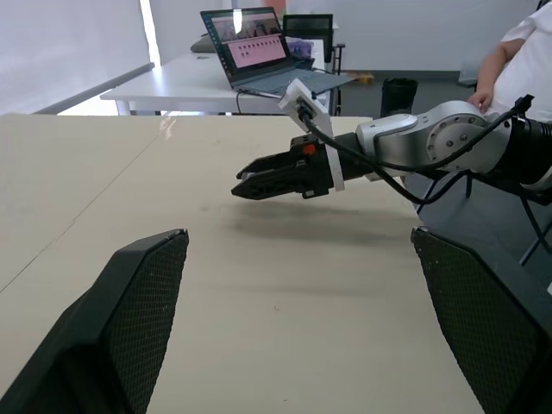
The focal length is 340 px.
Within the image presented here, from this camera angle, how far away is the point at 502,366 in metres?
0.066

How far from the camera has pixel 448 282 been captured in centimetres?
8.4

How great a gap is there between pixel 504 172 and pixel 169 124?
1.702ft

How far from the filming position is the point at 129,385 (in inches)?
2.54

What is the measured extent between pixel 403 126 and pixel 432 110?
32 mm

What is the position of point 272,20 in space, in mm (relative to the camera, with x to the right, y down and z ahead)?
(-9, -591, 1079)

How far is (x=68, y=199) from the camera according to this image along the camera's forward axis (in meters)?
0.408

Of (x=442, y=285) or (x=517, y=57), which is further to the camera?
(x=517, y=57)

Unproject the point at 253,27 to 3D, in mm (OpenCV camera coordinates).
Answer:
(-66, -536, 1018)

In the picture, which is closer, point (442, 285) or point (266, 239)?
point (442, 285)

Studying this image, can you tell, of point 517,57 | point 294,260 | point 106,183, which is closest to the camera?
point 294,260

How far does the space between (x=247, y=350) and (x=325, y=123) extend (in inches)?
8.35

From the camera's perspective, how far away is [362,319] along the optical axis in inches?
10.25

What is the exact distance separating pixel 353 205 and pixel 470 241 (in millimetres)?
310

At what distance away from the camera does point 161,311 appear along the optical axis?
8.0cm

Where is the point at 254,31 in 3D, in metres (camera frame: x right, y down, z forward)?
(-0.060, -0.523, 1.018)

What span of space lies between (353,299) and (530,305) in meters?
0.224

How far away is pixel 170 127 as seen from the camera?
0.605m

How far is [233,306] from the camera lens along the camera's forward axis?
0.893 feet

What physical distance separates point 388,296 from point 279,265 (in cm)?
9.7

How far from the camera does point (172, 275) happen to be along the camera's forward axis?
0.297 ft

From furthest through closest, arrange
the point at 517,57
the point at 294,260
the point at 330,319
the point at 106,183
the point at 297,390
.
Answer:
the point at 517,57 > the point at 106,183 > the point at 294,260 > the point at 330,319 > the point at 297,390
